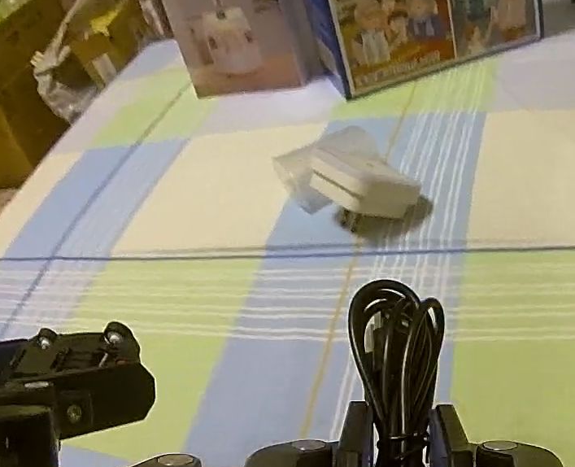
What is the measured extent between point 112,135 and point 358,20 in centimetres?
31.0

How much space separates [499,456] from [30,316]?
0.454 meters

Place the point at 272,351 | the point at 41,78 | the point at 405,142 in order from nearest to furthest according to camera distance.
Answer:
the point at 272,351
the point at 405,142
the point at 41,78

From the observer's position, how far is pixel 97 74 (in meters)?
1.235

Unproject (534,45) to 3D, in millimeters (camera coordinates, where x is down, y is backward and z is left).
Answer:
(-197, -568, -246)

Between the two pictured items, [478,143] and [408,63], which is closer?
[478,143]

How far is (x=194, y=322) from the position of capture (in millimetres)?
404

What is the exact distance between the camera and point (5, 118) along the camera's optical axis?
1197 mm

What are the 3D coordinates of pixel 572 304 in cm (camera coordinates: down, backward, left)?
(4.0, -32.1, -16.3)

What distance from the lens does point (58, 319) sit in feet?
1.485

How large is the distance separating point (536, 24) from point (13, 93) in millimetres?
1087

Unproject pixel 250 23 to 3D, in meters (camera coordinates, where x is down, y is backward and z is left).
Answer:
(-0.209, -0.584, 0.042)

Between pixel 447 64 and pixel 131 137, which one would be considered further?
pixel 131 137

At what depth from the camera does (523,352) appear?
1.008 feet

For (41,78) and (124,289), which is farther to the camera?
(41,78)

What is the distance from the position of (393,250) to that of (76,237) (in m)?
0.294

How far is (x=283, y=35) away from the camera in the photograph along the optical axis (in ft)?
1.918

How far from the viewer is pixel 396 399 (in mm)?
134

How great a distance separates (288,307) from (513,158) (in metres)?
0.205

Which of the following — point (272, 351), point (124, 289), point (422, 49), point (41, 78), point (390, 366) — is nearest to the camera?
point (390, 366)

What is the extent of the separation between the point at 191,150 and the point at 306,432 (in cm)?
34.7

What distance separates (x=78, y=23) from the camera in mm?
1252

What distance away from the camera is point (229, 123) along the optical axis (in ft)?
1.992
